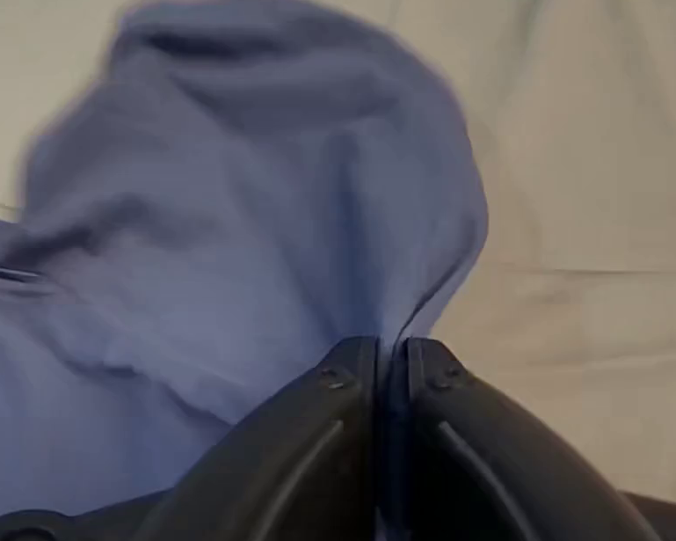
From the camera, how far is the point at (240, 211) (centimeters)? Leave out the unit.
16.8
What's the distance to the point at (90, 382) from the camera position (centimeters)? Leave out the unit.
16.2
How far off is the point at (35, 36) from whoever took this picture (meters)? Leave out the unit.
0.222
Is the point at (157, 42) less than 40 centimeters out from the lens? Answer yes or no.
Yes.
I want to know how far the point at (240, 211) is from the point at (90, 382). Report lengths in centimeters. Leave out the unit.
8.1
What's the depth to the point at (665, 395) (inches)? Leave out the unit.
5.8
